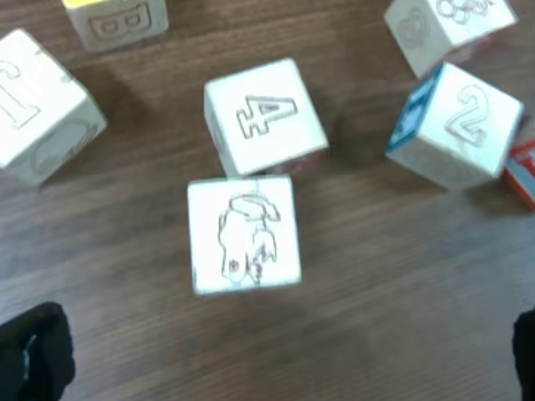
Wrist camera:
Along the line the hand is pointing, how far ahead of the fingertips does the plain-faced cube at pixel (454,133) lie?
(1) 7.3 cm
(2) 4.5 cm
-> 1
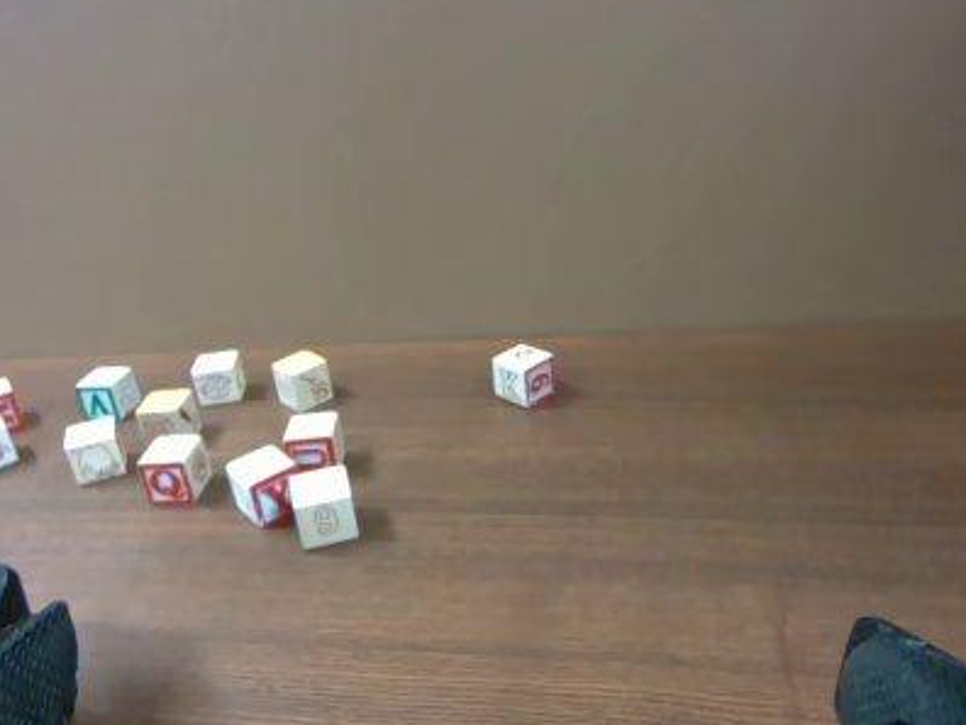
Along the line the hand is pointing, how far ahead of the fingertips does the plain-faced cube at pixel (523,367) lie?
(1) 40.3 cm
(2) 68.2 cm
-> 1
